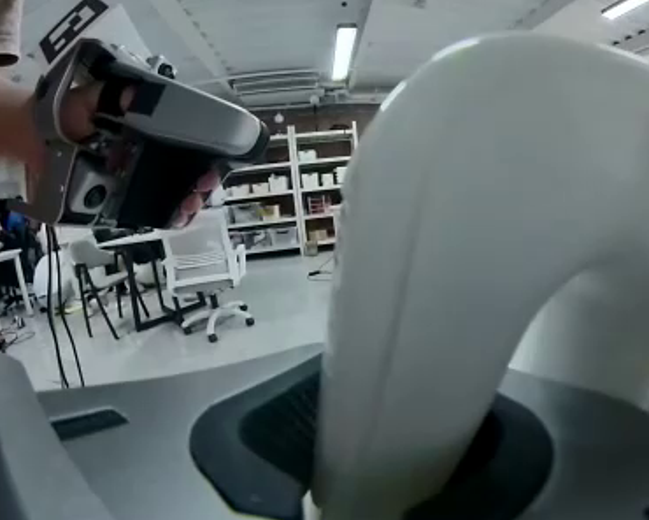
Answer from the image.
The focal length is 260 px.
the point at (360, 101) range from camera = 3.90 metres
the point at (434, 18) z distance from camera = 2.02 metres
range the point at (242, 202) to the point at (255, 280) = 1.54 metres
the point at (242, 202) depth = 4.17 metres
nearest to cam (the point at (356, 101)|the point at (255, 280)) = the point at (255, 280)
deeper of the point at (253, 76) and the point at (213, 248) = the point at (253, 76)
